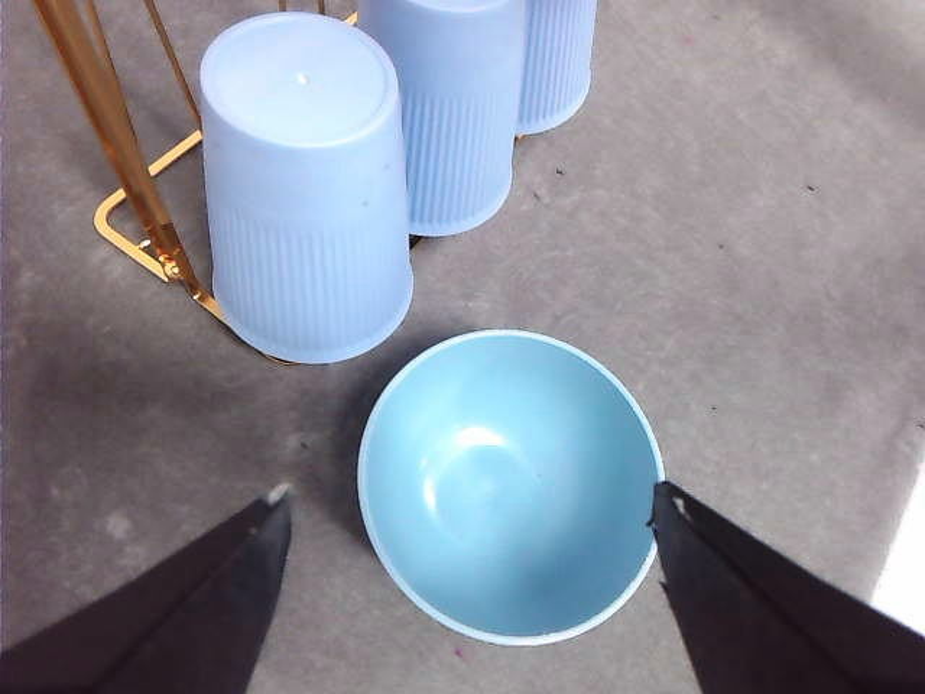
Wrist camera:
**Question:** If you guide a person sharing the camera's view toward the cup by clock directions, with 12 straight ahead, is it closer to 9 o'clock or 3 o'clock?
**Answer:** 9 o'clock

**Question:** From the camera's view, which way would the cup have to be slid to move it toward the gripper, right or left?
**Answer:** right

